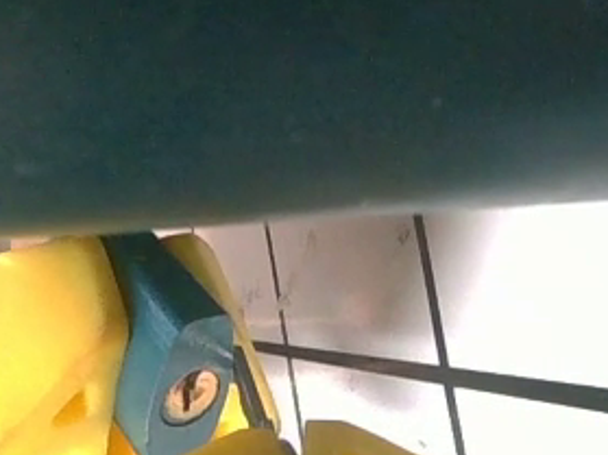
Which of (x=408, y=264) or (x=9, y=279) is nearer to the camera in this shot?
(x=9, y=279)

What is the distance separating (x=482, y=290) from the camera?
6.41 inches

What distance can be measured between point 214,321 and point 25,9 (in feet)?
0.233

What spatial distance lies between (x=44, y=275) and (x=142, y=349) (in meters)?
0.016

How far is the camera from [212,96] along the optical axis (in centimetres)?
4.1

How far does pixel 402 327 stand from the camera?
0.196 m

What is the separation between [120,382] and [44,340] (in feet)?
0.035

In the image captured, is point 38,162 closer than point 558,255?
Yes

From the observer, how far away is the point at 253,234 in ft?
0.947

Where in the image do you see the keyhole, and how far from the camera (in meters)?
(195, 392), 0.112 meters

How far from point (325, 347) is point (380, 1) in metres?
0.207

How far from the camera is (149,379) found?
0.105 meters

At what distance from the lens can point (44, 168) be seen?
42 millimetres

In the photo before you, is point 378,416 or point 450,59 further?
point 378,416

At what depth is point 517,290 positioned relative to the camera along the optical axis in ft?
0.499

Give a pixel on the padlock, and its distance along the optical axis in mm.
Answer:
(166, 345), 102 mm

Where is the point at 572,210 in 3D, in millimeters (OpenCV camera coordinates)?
(41, -3, 135)

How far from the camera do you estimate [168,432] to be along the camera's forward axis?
4.45 inches

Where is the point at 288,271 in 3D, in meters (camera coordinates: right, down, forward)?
(-0.005, 0.013, 0.261)
